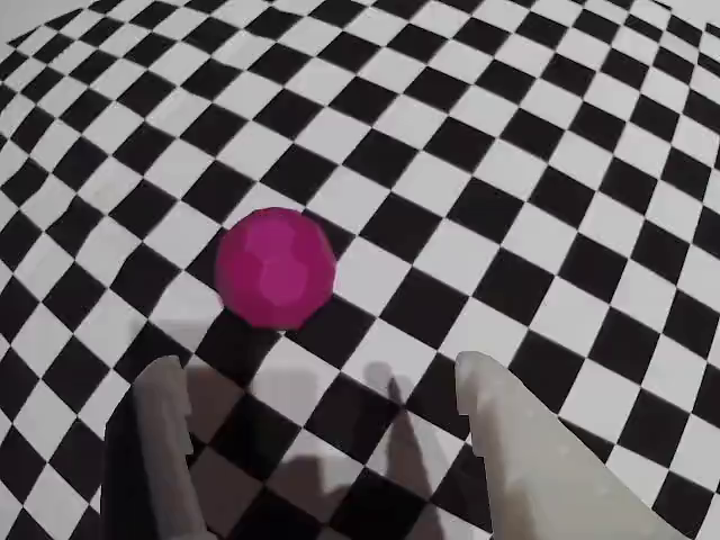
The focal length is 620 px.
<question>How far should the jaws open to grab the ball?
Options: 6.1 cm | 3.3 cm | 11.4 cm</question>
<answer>3.3 cm</answer>
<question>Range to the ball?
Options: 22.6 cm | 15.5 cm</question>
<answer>15.5 cm</answer>
